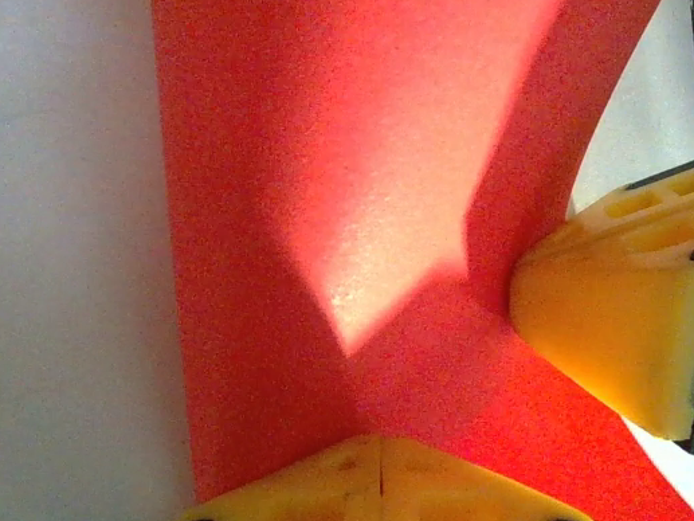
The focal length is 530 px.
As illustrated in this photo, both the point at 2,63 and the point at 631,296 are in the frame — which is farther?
the point at 631,296

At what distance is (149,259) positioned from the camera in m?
0.072

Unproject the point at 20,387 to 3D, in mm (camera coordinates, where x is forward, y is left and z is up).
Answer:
(65, 39, -15)

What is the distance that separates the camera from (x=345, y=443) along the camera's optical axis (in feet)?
0.283

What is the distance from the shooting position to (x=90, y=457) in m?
0.069

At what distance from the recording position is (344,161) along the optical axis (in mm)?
81

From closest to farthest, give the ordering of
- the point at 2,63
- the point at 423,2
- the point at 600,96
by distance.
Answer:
the point at 2,63 < the point at 423,2 < the point at 600,96

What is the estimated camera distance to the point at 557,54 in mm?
108

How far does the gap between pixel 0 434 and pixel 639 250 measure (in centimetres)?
10.0

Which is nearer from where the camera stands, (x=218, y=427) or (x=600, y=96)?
(x=218, y=427)

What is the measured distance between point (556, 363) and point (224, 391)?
6.5 centimetres

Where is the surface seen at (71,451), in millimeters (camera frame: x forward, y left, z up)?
(68, 35, -24)

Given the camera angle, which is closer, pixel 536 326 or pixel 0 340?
pixel 0 340

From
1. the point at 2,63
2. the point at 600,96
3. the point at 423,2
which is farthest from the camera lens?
the point at 600,96

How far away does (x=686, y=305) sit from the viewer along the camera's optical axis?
0.261 ft

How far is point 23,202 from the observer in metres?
0.064

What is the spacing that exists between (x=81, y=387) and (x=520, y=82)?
3.58 inches

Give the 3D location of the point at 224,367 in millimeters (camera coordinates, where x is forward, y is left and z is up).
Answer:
(75, 17, -15)

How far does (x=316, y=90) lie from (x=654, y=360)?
2.73 inches

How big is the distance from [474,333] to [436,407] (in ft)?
0.054

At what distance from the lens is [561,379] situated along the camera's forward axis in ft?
0.393

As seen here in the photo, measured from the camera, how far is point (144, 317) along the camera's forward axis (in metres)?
0.072
